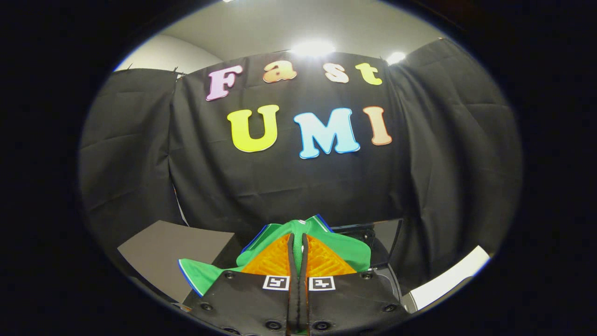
Q1. which of the point at (333, 139) and the washer seen at (380, 258) does the camera see from farther away
A1. The point at (333, 139).

Q2. Let me know the depth of the point at (232, 222). (Unit: centimeters) Roughly is fine.
A2. 90 centimeters.

Q3. In this picture, how far from the camera is the point at (236, 126) (centimeters)? Roughly is fine.
A3. 84 centimeters.

Q4. Can you tell how far the point at (298, 199) is from the camera (centimeters)? Roughly is fine.
A4. 90 centimeters.

Q5. How far do you reckon the point at (185, 112) is from the washer seen at (380, 258) (centimeters)? Roughly is fine.
A5. 136 centimeters.

Q6. Less than 200 centimeters between the lens and the point at (185, 112)?
A6. Yes.

Q7. Please compute the straight-line distance between the point at (298, 199) and the point at (321, 63). (Unit: centimeters) Roughly is fine.
A7. 110 centimeters.

Q8. Give me the range from the camera to the point at (321, 63). (Unit: centimeters) Roughly is fine.
A8. 81 centimeters.

